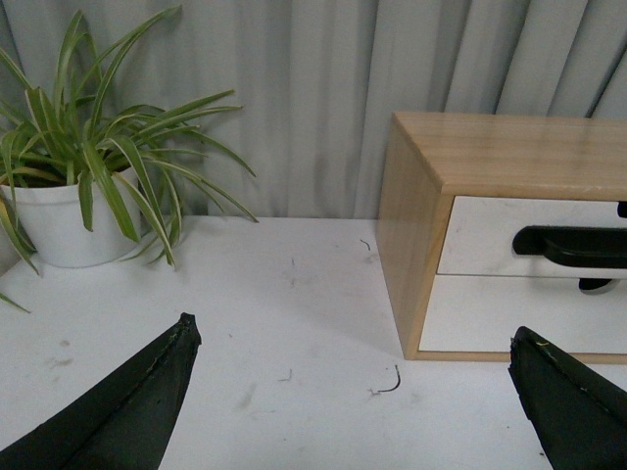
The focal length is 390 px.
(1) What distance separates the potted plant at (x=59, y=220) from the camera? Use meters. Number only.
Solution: 0.493
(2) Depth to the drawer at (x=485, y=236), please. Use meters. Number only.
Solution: 0.341
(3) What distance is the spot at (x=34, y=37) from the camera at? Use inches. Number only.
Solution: 20.8
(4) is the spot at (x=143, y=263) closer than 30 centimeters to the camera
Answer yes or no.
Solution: No
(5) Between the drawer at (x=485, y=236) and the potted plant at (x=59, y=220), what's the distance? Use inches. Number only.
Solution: 19.6
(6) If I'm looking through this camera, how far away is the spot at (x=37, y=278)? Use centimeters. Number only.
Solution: 53.3
